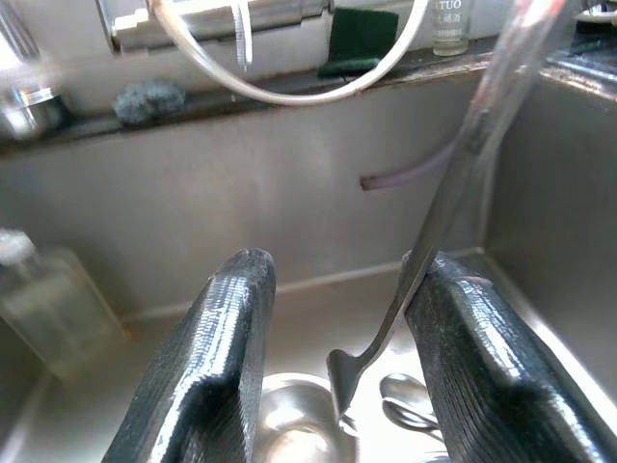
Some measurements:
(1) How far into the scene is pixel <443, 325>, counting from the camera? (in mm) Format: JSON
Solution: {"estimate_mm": 72}
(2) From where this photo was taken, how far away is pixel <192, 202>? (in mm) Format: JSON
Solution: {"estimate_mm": 393}
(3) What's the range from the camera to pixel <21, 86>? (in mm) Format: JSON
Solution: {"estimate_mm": 357}
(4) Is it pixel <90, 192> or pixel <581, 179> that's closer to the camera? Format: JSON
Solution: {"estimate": "pixel <581, 179>"}
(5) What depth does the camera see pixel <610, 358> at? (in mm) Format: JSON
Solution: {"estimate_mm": 302}
